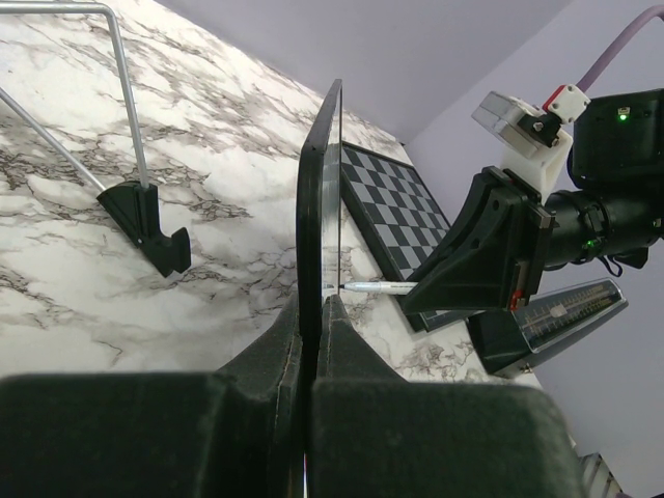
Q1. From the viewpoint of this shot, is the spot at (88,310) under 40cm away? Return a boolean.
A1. True

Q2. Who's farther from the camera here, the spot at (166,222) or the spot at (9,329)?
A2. The spot at (166,222).

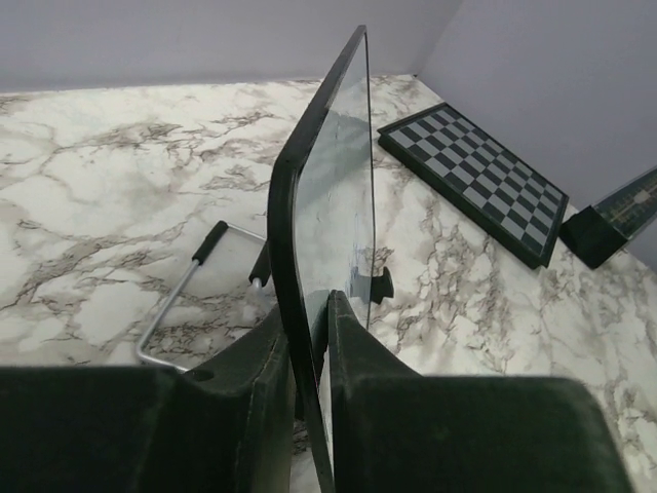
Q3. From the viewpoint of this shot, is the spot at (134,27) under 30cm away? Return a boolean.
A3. False

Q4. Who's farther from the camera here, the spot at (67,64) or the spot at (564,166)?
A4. The spot at (564,166).

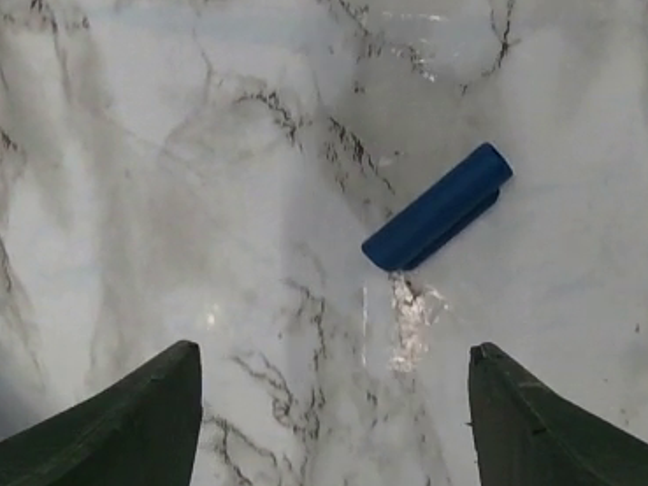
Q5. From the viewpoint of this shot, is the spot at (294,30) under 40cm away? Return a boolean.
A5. True

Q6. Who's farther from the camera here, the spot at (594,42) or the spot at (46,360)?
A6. The spot at (46,360).

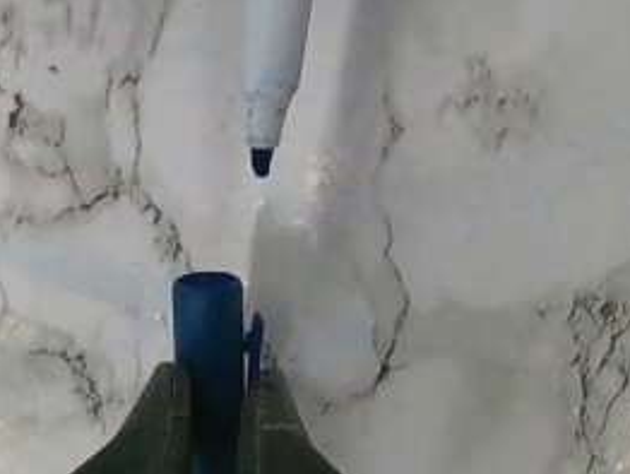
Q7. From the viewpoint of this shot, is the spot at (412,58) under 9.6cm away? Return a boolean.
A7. False

